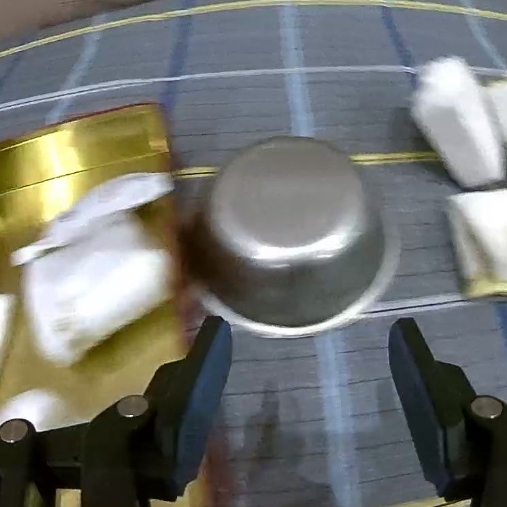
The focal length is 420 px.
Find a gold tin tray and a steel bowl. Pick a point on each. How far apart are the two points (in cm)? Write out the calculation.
Gold tin tray: at (0, 194), depth ≈ 25.2 cm
Steel bowl: at (290, 246), depth ≈ 19.8 cm
Gap across the image ≈ 22.6 cm
Depth gap = 25.2 − 19.8 = 5.4 cm
Total distance = √(gap across the image² + depth gap²) = √(22.6² + 5.4²) = 23.2 cm
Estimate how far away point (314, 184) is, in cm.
21.8
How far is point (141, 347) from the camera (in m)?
0.201
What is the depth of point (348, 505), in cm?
15.8
